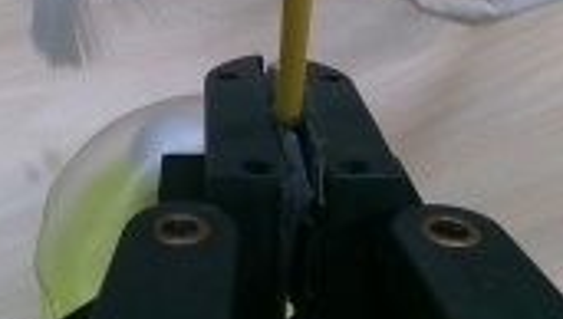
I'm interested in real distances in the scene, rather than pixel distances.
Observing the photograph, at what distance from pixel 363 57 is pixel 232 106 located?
0.177 m

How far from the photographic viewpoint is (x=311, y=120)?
0.331 ft

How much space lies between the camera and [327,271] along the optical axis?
0.087 meters

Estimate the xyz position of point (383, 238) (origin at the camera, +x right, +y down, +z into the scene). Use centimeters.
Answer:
(1.1, 0.8, 8.0)

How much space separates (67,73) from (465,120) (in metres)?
0.151

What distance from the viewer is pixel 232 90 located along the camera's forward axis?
0.392 feet

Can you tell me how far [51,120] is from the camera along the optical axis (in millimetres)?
257

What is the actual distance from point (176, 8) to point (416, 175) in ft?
0.367

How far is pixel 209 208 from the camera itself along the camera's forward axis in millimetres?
80

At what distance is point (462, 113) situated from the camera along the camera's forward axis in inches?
10.80

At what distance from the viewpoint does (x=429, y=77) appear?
278mm

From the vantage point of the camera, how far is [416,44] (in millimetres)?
283

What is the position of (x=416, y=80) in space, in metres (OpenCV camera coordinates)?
(0.051, -0.031, 0.277)

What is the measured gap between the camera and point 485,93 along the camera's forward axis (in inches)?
10.95

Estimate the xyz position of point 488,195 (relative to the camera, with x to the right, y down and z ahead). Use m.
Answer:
(0.073, 0.012, 0.264)

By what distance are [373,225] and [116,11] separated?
0.214m

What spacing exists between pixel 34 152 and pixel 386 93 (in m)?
0.132
